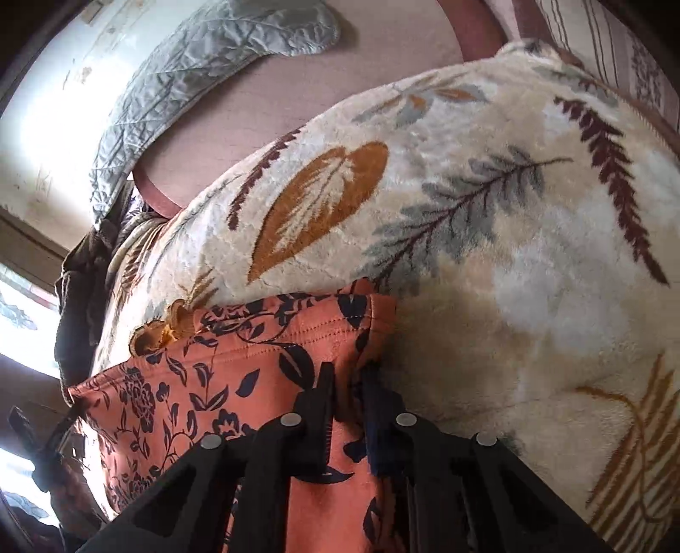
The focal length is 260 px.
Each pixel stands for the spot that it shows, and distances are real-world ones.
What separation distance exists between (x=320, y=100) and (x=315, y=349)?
1.224ft

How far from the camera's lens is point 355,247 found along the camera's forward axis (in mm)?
190

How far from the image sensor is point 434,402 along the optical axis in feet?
0.404

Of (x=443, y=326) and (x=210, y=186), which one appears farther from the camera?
(x=210, y=186)

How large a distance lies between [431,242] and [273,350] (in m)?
0.119

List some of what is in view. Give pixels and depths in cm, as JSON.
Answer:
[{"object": "blanket", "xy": [509, 255], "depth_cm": 13.2}]

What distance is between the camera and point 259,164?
322 mm

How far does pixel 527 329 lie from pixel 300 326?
0.124 metres

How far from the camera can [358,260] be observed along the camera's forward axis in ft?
0.607

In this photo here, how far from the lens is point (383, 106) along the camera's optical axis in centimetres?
25.4

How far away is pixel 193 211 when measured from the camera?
387 mm

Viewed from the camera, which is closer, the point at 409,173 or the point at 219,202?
the point at 409,173

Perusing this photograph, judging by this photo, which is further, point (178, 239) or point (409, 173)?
point (178, 239)

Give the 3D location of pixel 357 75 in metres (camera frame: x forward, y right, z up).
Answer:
(0.277, 0.020, 0.323)

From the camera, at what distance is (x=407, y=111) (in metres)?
0.229

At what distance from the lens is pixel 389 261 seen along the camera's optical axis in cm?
17.2

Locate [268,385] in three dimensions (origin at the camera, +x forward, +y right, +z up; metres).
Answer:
(0.141, -0.043, -0.049)

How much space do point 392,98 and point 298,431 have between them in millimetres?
351
